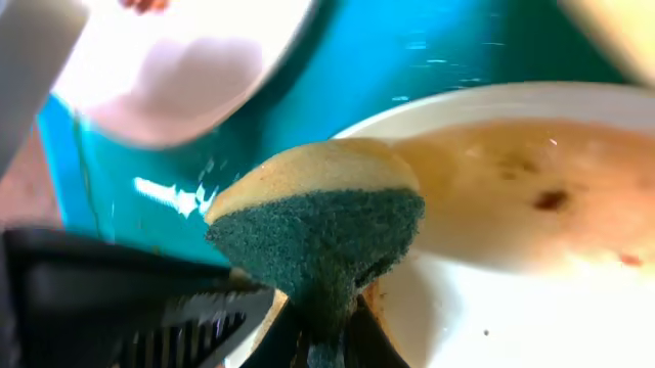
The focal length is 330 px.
direct distance the yellow-and-green sponge located at column 328, row 219–pixel column 335, row 315 (centimeters) = 2.1
direct distance pixel column 308, row 15–pixel column 579, row 348 (centimeters) = 13.3
direct distance pixel column 445, row 121–pixel column 499, row 21 (centimeters) = 3.0
direct distance pixel column 255, row 240–pixel column 105, row 346 (centimeters) = 4.5
